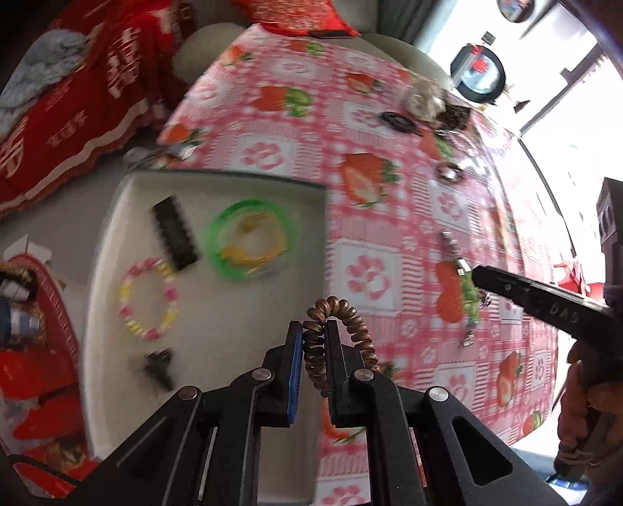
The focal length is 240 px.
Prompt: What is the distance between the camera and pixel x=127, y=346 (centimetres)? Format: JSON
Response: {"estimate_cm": 16.0}

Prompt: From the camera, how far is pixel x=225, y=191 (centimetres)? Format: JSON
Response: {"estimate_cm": 21.3}

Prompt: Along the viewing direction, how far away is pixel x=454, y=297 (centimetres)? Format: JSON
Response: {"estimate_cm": 25.0}

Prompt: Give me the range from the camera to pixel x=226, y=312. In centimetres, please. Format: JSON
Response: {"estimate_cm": 19.0}

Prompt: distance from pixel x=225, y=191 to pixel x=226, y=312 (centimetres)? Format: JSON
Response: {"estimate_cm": 11.4}

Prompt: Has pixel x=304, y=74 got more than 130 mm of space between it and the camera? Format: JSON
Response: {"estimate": true}

